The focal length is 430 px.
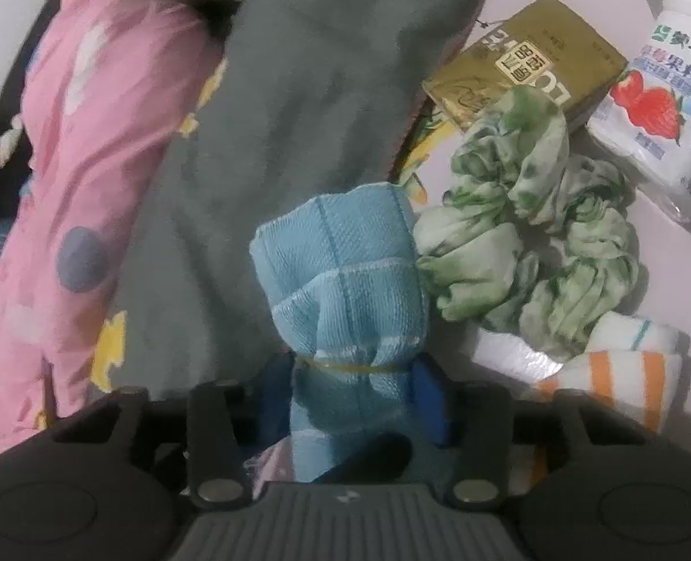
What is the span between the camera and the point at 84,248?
1.035ft

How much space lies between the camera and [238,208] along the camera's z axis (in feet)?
0.789

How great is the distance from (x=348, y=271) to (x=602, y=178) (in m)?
0.102

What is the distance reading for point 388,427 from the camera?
0.125m

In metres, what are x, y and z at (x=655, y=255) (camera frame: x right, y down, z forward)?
(0.122, -0.010, 0.139)

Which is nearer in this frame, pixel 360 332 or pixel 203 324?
pixel 360 332

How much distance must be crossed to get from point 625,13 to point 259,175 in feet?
0.730

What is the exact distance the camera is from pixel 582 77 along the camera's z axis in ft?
0.456

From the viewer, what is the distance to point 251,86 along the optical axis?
246 millimetres

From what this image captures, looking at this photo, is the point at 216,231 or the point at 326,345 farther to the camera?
the point at 216,231

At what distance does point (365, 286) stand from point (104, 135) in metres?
0.320

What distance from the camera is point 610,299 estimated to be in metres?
0.130

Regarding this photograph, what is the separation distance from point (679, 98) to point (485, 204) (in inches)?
3.07

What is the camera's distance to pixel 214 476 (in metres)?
0.062

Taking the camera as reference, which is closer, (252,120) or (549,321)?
(549,321)

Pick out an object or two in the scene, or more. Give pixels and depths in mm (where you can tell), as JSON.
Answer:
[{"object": "pink patterned quilt", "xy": [69, 141], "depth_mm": 342}, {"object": "thin yellow rubber band", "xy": [342, 368]}, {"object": "green-and-white scrunchie", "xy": [528, 233]}, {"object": "orange-striped white cloth", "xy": [615, 372]}, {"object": "gold packet", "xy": [528, 59], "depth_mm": 150}, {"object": "strawberry yogurt tub", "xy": [684, 100], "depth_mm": 93}]

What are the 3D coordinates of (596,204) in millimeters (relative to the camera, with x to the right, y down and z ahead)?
(91, -28, 138)

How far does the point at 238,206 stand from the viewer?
24.1cm
